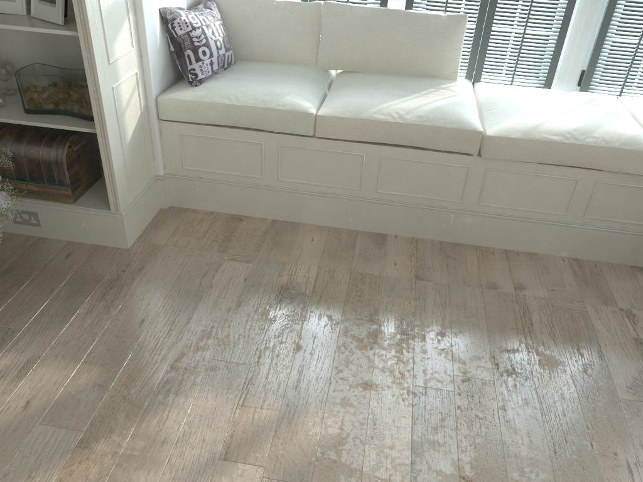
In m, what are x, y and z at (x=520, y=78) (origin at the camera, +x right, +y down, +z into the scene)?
(1.11, -0.91, 3.11)

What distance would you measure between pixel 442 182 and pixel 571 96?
2.84 ft

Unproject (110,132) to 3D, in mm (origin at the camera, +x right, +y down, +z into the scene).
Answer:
(-899, -464, 2369)

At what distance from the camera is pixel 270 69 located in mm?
2995

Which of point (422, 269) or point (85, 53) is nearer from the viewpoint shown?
point (85, 53)

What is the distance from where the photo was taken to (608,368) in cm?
219

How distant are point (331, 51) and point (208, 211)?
1102 mm

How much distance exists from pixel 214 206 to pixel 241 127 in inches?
18.9

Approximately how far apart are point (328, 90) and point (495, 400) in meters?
1.78

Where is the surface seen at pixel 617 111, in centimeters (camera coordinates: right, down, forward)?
(147, -64, 276)

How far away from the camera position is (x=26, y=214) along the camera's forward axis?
265 cm

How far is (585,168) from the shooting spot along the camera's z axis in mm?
2566

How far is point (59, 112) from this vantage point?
2.51m

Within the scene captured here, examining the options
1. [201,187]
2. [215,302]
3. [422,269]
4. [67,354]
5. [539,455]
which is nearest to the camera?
[539,455]

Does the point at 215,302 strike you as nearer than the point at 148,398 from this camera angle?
No

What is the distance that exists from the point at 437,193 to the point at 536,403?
112cm

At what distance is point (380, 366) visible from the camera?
213 cm

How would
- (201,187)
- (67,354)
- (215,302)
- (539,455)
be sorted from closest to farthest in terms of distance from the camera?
(539,455), (67,354), (215,302), (201,187)

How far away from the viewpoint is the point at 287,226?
292cm

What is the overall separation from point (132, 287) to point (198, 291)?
0.29m

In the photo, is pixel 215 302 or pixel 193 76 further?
pixel 193 76

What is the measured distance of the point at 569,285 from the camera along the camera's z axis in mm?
2630

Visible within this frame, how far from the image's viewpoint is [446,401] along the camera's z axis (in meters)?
2.00
